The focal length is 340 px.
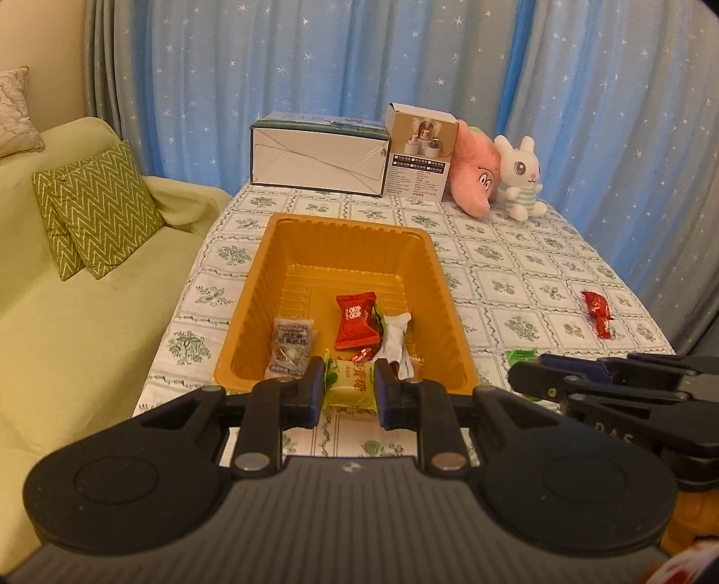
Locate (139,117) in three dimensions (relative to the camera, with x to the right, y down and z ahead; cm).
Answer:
(-83.0, -65.6, 100.5)

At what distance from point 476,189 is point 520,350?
1.278 ft

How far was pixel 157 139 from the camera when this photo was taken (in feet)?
3.540

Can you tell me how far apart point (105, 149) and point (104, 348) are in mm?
745

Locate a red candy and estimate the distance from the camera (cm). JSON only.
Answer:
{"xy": [598, 312], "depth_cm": 42.9}

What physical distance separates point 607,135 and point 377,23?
0.751 metres

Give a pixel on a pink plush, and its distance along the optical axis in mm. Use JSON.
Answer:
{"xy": [477, 171], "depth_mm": 657}

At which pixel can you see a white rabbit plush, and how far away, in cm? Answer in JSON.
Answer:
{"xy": [521, 180], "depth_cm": 62.9}

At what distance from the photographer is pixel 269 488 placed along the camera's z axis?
52 mm

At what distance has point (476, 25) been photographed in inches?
24.42

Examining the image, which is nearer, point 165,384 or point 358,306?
point 165,384

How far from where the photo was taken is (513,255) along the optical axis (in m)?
0.552

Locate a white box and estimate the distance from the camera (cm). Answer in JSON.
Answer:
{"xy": [319, 157], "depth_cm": 62.0}

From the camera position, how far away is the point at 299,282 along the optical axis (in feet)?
1.416

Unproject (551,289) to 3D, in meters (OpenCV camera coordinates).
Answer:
(0.334, 0.009, 0.491)

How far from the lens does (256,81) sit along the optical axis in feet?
2.899

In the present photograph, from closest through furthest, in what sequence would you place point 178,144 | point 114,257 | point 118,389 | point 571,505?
point 571,505
point 118,389
point 114,257
point 178,144

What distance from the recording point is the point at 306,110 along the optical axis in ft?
2.950

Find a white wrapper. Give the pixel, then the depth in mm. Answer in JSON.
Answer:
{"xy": [396, 342], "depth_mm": 333}

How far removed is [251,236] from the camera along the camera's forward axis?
49.7 centimetres

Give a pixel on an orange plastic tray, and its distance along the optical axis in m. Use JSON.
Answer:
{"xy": [274, 252], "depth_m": 0.395}

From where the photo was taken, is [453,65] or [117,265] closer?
[453,65]

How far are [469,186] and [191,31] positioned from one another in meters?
1.053
